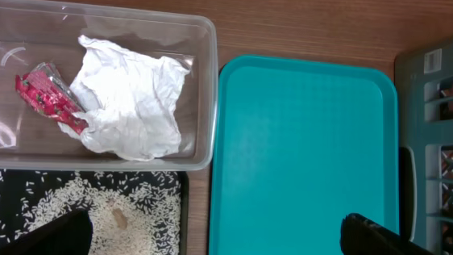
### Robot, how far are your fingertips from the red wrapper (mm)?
around 351 mm

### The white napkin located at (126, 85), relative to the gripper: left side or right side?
left

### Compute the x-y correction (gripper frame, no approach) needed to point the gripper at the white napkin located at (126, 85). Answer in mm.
131 mm left and 35 mm down

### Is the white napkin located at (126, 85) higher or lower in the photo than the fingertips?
higher

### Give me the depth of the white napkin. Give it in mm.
around 372 mm

